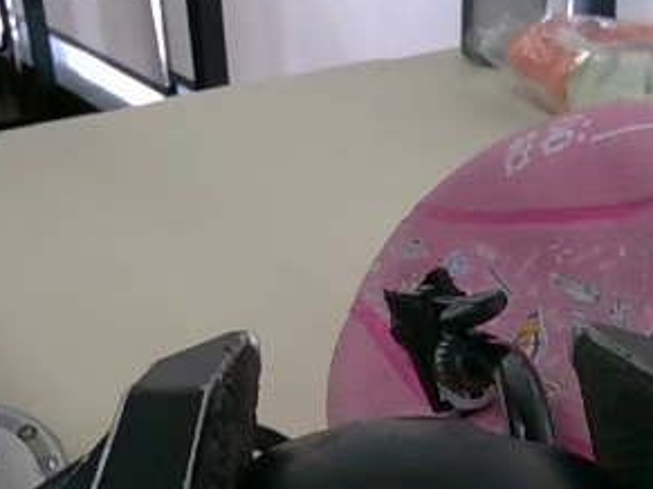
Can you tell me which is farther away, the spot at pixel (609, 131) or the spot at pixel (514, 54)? the spot at pixel (514, 54)
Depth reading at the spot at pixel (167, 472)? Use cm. 6.5 centimetres
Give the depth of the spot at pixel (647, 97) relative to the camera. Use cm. 67.2 centimetres
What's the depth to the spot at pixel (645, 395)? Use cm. 7.6 centimetres
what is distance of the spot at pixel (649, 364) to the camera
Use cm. 7.7 centimetres
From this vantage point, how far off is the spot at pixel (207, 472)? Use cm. 6.9 centimetres
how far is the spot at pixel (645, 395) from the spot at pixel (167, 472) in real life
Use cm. 4.1 centimetres
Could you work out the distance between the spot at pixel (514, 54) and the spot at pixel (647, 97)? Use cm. 14.1 centimetres
